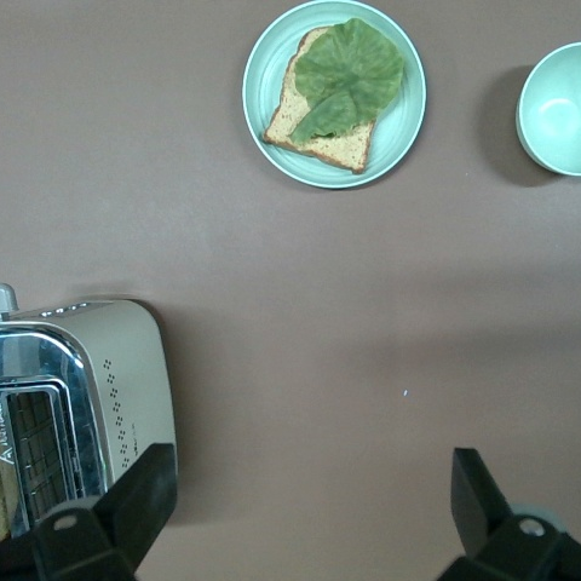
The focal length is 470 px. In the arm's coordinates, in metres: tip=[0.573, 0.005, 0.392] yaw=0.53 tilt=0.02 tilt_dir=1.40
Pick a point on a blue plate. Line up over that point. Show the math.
Blue plate: pixel (397, 126)
Where the gripper would land: (332, 323)
Error right in the picture ≈ 0.080 m
Error up in the picture ≈ 0.223 m
Picture right, in the arm's axes = (cos(yaw), sin(yaw)) = (cos(0.53), sin(0.53)) = (0.863, 0.506)
Picture up, in the arm's axes = (-sin(yaw), cos(yaw)) = (-0.506, 0.863)
Move = error right · picture right + error up · picture up = 0.080 · (0.863, 0.506) + 0.223 · (-0.506, 0.863) = (-0.044, 0.233) m
New position = tip + move = (0.573, 0.005) + (-0.044, 0.233) = (0.529, 0.238) m
Distance to move = √((-0.044)² + 0.233²) = 0.237 m
Lined up already (within 0.02 m)? 0.237 ≥ 0.02, so no
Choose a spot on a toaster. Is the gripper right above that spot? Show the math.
Toaster: pixel (69, 378)
Where the gripper would land: (332, 323)
Error right in the picture ≈ -0.212 m
Error up in the picture ≈ -0.016 m
Picture right, in the arm's axes = (cos(yaw), sin(yaw)) = (cos(0.53), sin(0.53)) = (0.863, 0.506)
Picture up, in the arm's axes = (-sin(yaw), cos(yaw)) = (-0.506, 0.863)
Move = error right · picture right + error up · picture up = -0.212 · (0.863, 0.506) + (-0.016) · (-0.506, 0.863) = (-0.175, -0.121) m
New position = tip + move = (0.573, 0.005) + (-0.175, -0.121) = (0.398, -0.116) m
Distance to move = √((-0.175)² + (-0.121)²) = 0.213 m
Lined up (within 0.02 m)? 0.213 ≥ 0.02, so no
